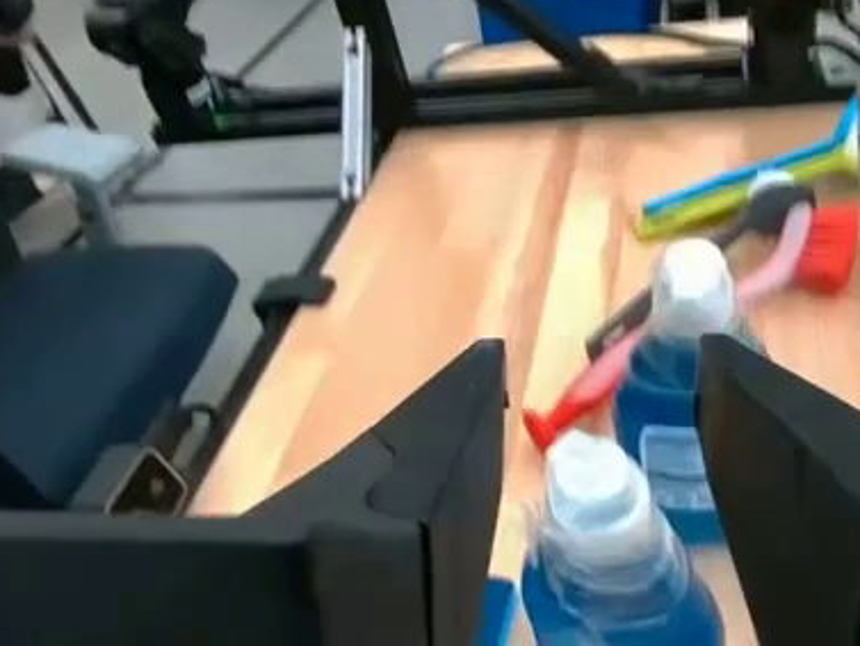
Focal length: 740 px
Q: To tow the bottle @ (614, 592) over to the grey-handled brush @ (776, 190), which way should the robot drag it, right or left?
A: right
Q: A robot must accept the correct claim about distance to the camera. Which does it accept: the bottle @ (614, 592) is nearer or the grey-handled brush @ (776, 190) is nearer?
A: the bottle is nearer
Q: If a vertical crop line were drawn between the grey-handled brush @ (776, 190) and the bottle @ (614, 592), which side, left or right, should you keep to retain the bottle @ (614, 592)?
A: left
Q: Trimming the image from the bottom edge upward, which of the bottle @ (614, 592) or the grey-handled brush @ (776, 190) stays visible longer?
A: the grey-handled brush
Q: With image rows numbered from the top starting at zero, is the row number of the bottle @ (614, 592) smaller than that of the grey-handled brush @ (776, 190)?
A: no
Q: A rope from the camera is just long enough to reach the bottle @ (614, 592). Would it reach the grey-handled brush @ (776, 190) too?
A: no
